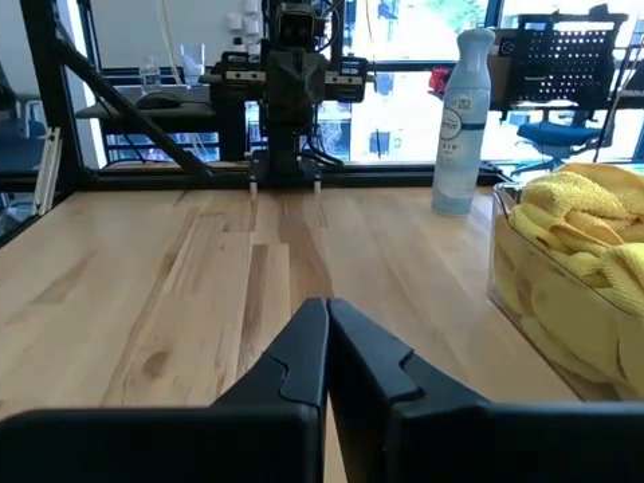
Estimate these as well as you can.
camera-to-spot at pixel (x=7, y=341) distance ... 355 mm.
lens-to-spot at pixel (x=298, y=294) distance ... 443 mm.
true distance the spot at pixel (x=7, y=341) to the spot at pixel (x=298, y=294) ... 266 mm.
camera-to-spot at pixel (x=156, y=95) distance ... 1187 mm.
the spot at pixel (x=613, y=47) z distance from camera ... 2595 mm.
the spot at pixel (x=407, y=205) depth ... 684 mm.
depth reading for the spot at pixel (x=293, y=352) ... 74 mm.
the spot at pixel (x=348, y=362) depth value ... 81 mm.
